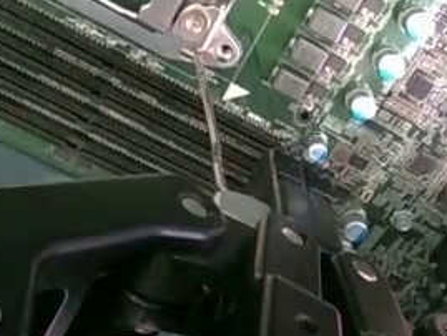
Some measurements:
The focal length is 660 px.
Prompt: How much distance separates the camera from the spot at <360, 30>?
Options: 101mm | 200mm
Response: 200mm

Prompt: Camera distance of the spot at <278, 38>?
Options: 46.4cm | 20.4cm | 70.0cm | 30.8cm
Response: 20.4cm

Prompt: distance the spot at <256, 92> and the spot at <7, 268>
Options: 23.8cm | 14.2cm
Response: 14.2cm

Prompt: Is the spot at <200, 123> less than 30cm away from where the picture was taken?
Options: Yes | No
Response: Yes

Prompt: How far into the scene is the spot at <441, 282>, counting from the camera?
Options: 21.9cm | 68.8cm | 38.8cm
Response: 21.9cm

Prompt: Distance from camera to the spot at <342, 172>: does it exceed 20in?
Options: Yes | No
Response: No

